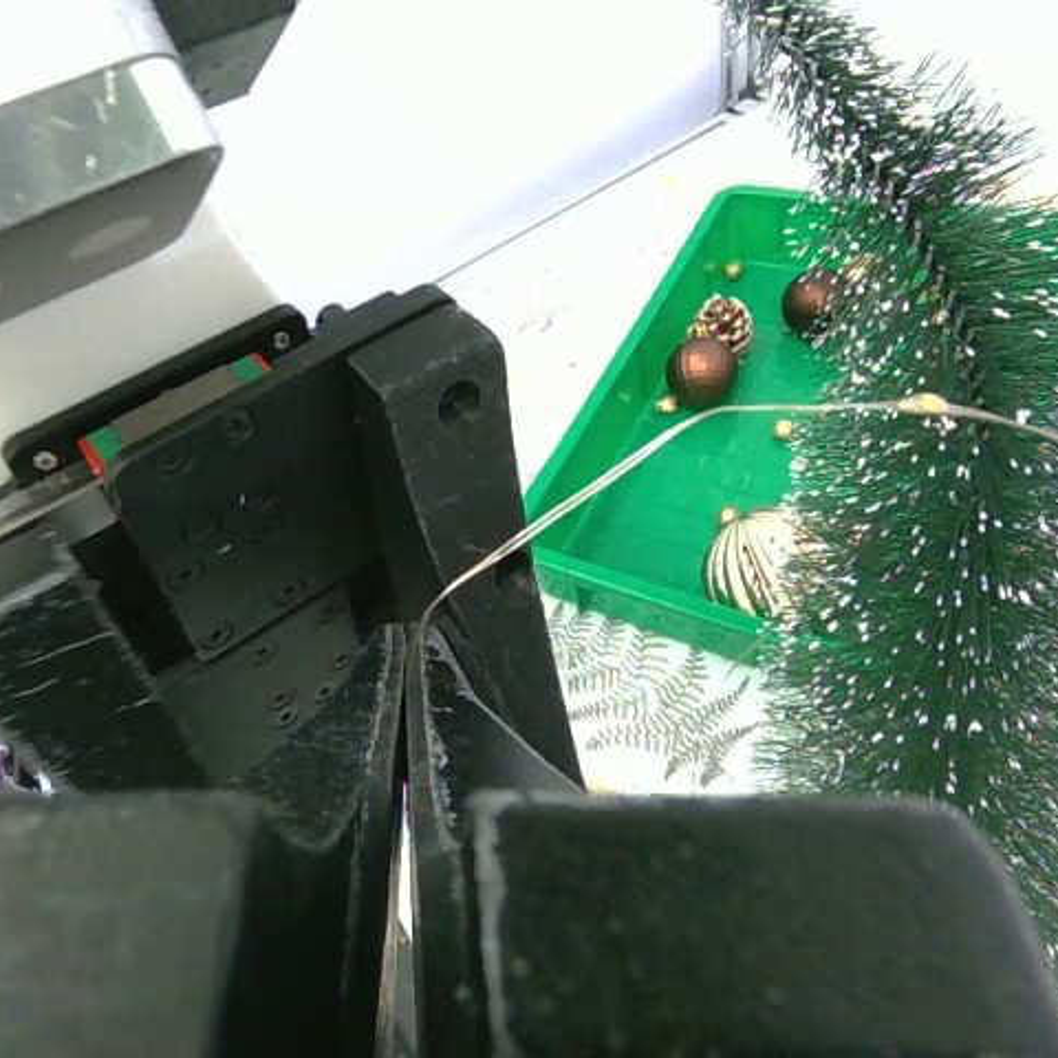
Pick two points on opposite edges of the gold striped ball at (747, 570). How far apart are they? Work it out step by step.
Actual size ≈ 5.5 cm
Opposite edges: (743, 611), (754, 512)
Size in pixels = √((754 − 743)² + (611 − 512)²) = 100 px
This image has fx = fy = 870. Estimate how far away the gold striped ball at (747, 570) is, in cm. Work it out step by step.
Depth = focal length × actual size ÷ size in pixels = 870 × 5.5 ÷ 100 = 47.9 cm
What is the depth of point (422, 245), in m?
0.84
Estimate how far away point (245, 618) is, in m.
0.15
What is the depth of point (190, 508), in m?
0.13
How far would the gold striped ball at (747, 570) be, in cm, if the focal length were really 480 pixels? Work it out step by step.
Depth = focal length × actual size ÷ size in pixels = 480 × 5.5 ÷ 100 = 26.4 cm
